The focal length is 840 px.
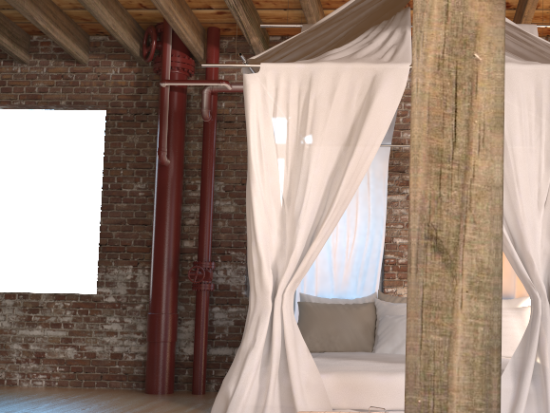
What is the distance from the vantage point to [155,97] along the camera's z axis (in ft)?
27.1

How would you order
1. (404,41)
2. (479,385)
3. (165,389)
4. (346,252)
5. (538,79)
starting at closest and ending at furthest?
(479,385), (538,79), (404,41), (346,252), (165,389)

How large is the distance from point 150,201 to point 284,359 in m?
4.10

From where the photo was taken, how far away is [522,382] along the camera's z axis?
13.1 feet

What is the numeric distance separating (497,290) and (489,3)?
2.92 feet

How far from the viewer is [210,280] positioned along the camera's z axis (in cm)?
773

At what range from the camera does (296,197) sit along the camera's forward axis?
170 inches

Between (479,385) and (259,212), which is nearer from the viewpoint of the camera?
(479,385)

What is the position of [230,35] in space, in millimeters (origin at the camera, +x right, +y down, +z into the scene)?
(-422, -1632, 8172)

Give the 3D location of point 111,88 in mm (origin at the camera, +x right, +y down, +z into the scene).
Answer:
(-1556, -1128, 8336)

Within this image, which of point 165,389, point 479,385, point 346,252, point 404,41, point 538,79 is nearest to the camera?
point 479,385

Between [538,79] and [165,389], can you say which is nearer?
[538,79]

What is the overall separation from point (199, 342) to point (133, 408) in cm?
116

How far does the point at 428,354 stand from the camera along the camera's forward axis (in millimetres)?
2465

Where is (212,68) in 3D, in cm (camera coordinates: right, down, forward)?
(-57, -127, 792)

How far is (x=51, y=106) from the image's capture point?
8514mm

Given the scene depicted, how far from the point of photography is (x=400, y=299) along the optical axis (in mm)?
6337

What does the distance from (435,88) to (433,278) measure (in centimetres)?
58

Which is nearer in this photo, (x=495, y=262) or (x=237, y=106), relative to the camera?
(x=495, y=262)

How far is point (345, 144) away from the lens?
14.3 feet

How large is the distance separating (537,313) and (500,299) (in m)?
1.75

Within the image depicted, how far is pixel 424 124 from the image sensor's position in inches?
100

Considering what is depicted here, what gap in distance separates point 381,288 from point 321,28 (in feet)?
12.1
